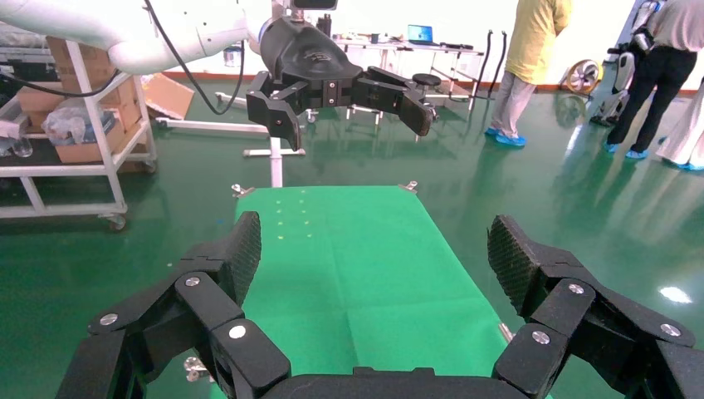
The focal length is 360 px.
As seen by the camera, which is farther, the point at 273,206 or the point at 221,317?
the point at 273,206

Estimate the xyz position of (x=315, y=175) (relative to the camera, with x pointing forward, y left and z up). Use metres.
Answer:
(2.875, 0.305, 0.220)

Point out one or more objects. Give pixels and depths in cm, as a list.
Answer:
- shelf cart [75,141]: 167.3 cm

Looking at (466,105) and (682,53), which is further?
(466,105)

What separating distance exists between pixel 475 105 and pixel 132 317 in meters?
4.843

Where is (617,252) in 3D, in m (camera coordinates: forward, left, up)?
(2.197, -1.610, -0.298)

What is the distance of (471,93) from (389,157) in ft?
6.754

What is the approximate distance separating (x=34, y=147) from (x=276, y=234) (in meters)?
1.621

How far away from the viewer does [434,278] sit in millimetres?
881

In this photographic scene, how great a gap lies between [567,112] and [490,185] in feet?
7.990

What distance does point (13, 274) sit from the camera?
5.345 ft

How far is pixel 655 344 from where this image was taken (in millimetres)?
83

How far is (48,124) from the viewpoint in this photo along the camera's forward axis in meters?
1.595

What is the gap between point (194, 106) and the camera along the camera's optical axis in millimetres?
3722

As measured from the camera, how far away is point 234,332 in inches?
3.23

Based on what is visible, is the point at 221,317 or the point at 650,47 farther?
the point at 650,47

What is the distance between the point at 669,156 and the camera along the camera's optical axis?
11.462 feet

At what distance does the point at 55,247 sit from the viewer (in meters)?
1.797
